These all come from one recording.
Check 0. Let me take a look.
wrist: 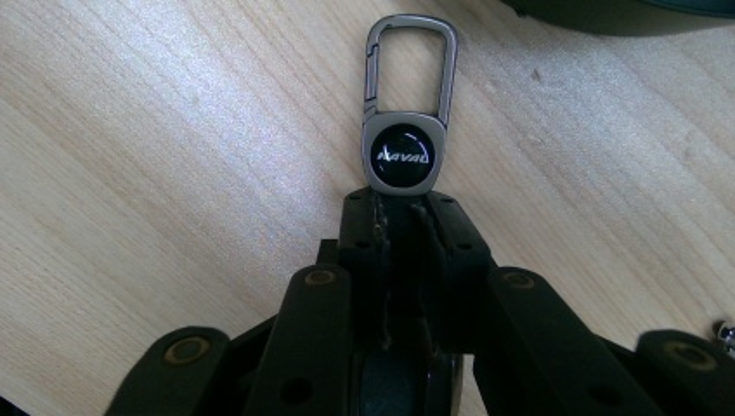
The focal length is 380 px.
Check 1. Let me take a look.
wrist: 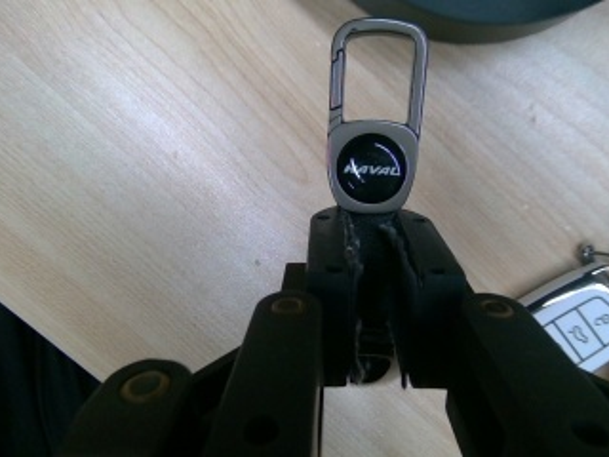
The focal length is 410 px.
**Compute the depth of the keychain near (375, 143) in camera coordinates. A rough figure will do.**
Maybe 8 centimetres.

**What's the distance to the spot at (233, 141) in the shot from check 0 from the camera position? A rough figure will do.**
Estimated at 10 centimetres.

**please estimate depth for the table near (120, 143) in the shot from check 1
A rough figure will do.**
It's about 18 centimetres away.

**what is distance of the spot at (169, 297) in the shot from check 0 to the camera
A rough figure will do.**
I'd say 12 centimetres.

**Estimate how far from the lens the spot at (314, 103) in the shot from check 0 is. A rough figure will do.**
Looks like 10 centimetres.

